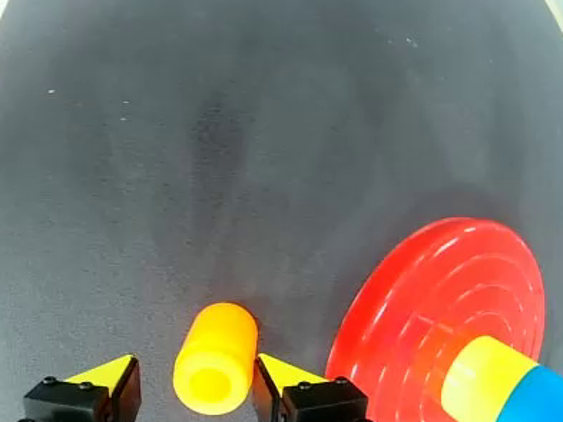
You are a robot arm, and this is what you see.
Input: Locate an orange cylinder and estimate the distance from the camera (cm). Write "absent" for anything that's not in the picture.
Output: x=217, y=354, 8.2 centimeters
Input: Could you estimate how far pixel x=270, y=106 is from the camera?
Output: 14.6 centimeters.
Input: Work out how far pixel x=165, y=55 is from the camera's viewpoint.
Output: 14.4 centimeters.
